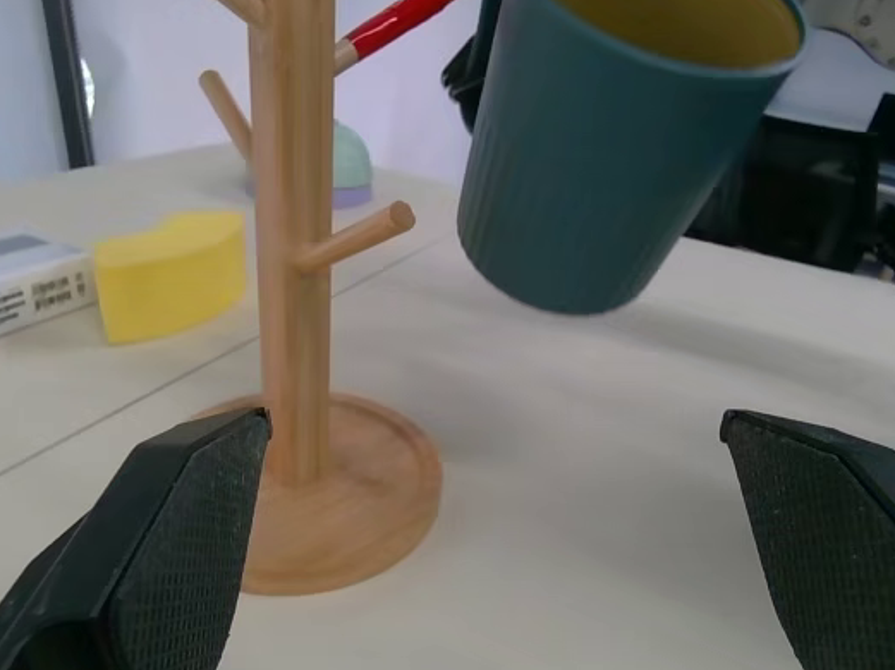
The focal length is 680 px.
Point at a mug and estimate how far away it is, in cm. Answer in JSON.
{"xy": [634, 78], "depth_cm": 16.8}
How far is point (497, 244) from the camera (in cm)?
23.2
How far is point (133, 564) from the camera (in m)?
0.06
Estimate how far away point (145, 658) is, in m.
0.06
